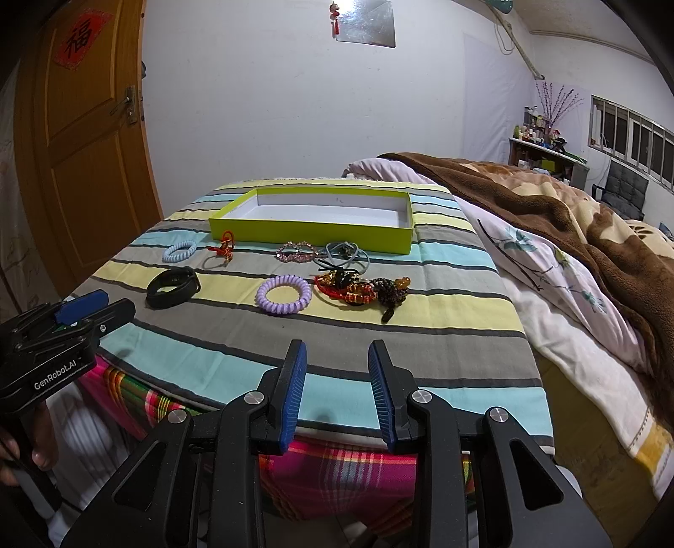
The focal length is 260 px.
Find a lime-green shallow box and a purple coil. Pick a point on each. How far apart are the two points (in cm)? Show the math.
Lime-green shallow box: pixel (368, 217), depth ~ 38.7 cm
Purple coil: pixel (279, 309), depth ~ 21.9 cm
Difference across the image ~ 15.8 cm
Depth difference = 38.7 - 21.9 = 16.8 cm
Distance = sqrt(difference across the image**2 + depth difference**2) = sqrt(15.8**2 + 16.8**2) = 23.1 cm
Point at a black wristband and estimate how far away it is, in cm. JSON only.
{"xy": [160, 299], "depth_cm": 22.6}
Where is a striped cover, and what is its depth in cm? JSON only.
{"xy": [204, 350], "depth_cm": 18.4}
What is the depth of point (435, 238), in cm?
32.2
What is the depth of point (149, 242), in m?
0.366
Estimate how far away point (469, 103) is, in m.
1.441
